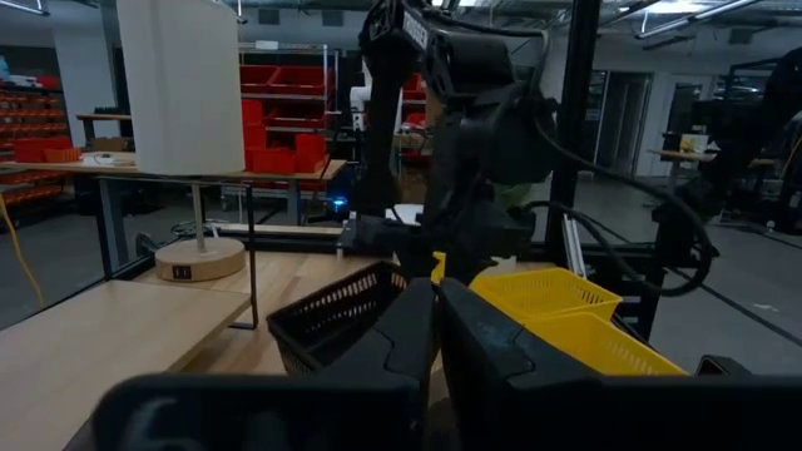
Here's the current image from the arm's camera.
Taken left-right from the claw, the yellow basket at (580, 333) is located 19 cm to the right.
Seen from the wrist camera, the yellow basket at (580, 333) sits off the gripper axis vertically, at 21 cm down.
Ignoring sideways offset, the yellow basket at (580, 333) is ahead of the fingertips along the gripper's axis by 30 cm.
